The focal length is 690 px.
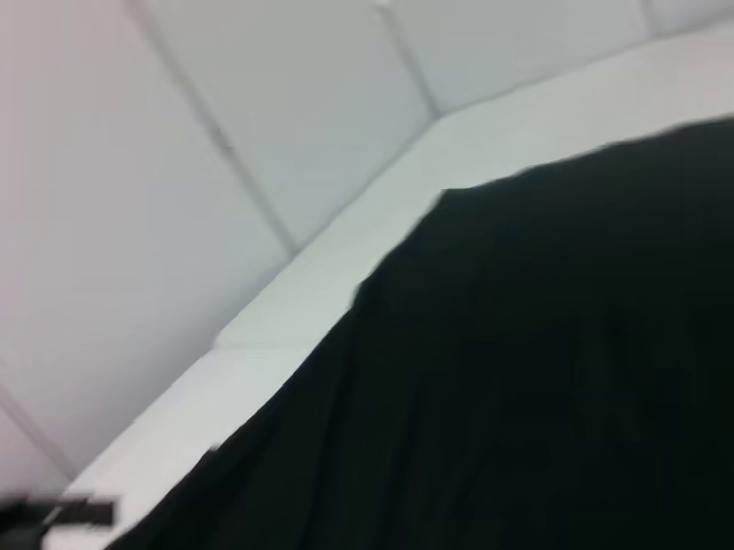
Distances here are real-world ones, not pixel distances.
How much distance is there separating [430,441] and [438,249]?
302 mm

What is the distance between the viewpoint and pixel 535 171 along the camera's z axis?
0.76m

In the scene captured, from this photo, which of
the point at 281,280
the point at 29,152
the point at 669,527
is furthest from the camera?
the point at 281,280

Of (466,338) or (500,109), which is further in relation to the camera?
(500,109)

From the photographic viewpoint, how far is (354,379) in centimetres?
58.7

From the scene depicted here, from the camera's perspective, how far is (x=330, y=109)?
107.8 cm

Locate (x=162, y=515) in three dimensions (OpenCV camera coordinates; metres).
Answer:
(-0.174, 0.196, 0.575)

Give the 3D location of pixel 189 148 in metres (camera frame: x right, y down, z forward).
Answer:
(-0.245, -0.170, 0.924)

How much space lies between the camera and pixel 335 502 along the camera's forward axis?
1.517ft

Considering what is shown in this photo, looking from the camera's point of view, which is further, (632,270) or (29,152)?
(29,152)

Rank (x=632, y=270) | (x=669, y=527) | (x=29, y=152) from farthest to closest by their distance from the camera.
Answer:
(x=29, y=152) → (x=632, y=270) → (x=669, y=527)

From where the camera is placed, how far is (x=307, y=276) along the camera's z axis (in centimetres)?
90.8

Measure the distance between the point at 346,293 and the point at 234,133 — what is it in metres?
0.34

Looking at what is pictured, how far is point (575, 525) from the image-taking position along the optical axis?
338 mm

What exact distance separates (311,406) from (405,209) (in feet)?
1.28

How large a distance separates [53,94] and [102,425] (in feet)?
1.29

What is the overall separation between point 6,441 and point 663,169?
28.35 inches

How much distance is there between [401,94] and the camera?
117.4 cm

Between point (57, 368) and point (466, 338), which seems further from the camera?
point (57, 368)

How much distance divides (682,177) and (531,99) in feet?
1.56

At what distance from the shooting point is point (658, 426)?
0.36 meters

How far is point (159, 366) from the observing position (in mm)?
881

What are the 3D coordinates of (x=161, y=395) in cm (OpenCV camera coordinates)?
(-26.8, 15.0, 87.7)
